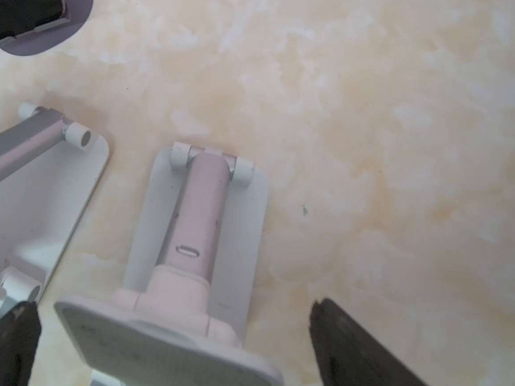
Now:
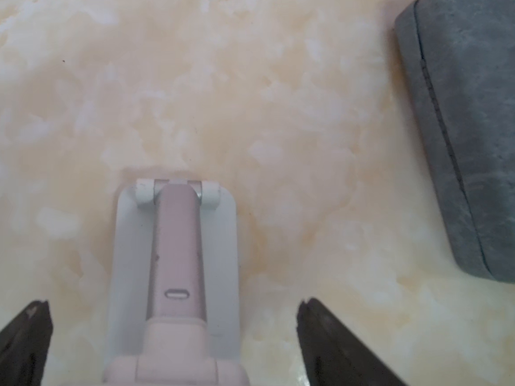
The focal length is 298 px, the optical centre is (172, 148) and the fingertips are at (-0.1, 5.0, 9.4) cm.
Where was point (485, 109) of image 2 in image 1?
out of view
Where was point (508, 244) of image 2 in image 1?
out of view
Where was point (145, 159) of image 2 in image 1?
[281, 91]
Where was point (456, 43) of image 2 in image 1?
out of view
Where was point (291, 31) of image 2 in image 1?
out of view
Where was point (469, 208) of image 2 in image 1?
out of view
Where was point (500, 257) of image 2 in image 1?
out of view
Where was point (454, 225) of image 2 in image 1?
out of view
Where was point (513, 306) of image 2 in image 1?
out of view
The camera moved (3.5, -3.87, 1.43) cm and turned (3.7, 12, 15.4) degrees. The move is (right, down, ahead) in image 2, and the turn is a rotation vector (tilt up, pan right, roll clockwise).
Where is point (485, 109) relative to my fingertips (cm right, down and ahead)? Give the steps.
Same point in image 1: out of view, so can't triangulate
Depth by eye ≈ 15.7 cm
Right of the camera ≈ 16.5 cm
Down from the camera ≈ -1.9 cm
From the fingertips = (right, down, depth) - fingertips = (16.5, -1.9, 15.7) - (-0.1, 5.0, 9.4) = (16.6, -6.9, 6.3) cm
Would closing now pinch that exact spot? no
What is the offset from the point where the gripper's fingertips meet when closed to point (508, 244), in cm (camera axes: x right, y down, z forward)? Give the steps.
Same point in image 1: out of view, so can't triangulate
Depth by eye ≈ 14.1 cm
Right of the camera ≈ 16.0 cm
Down from the camera ≈ 4.3 cm
From the fingertips = (right, down, depth) - fingertips = (16.0, 4.3, 14.1) - (-0.1, 5.0, 9.4) = (16.1, -0.7, 4.7) cm
Would closing now pinch that exact spot? no
